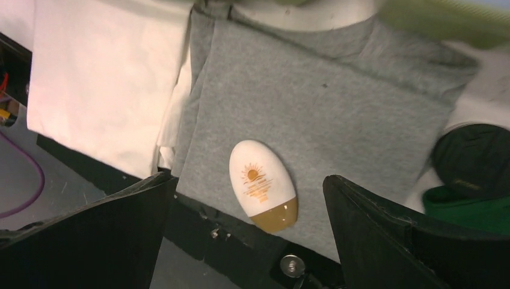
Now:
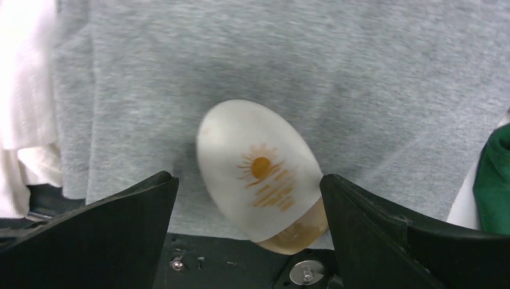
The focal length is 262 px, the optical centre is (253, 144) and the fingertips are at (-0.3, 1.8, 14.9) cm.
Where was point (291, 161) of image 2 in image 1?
[270, 175]
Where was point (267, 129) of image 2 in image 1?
[260, 156]
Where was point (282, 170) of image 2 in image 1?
[263, 179]
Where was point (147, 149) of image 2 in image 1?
[211, 157]
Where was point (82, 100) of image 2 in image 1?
[189, 129]
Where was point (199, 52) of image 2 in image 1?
[240, 114]
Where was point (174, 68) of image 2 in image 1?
[228, 120]
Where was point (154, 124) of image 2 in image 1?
[216, 145]
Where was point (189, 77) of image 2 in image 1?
[234, 125]
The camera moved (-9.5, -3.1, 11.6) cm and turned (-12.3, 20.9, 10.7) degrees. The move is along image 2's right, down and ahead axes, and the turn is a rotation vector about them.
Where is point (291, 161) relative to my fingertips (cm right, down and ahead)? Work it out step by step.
Match in image 1: (270, 175)
Lens distortion: small
Without the rotation = (270, 175) rotated by (12.3, -20.9, -10.7) degrees = (173, 124)
Shift in x = 173 - 291 = -118 px
Pixels from centre = 173 - 253 = -80 px
Depth = (focal length * move right - pixels from centre * move ahead) / shift = (262 * (-9.5) - (-80) * 11.6) / (-118) = (-2489 - (-928)) / (-118) = -1561 / (-118) = 13.2 cm
Right of the camera = (x - centre x) * depth / focal length = (291 - 253) * 13.2 / 262 = 1.9 cm
Down from the camera = (y - centre y) * depth / focal length = (161 - 144) * 13.2 / 262 = 0.9 cm
Offset = (right, down, depth) - fingertips = (1.9, 0.9, 13.2) - (-0.3, 1.8, 14.9) = (2.2, -0.9, -1.7) cm
Between the fingers? no
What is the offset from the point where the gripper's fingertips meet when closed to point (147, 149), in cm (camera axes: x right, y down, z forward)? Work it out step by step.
Match in image 1: (211, 157)
Lens distortion: small
Without the rotation = (211, 157) rotated by (12.3, -20.9, -10.7) degrees = (99, 117)
Shift in x = 99 - 147 = -48 px
Pixels from centre = 99 - 253 = -154 px
Depth = (focal length * move right - pixels from centre * move ahead) / shift = (262 * (-9.5) - (-154) * 11.6) / (-48) = (-2489 - (-1786.4)) / (-48) = -702.6 / (-48) = 14.6 cm
Right of the camera = (x - centre x) * depth / focal length = (147 - 253) * 14.6 / 262 = -5.9 cm
Down from the camera = (y - centre y) * depth / focal length = (149 - 144) * 14.6 / 262 = 0.3 cm
Offset = (right, down, depth) - fingertips = (-5.9, 0.3, 14.6) - (-0.3, 1.8, 14.9) = (-5.6, -1.5, -0.3) cm
Between the fingers? no
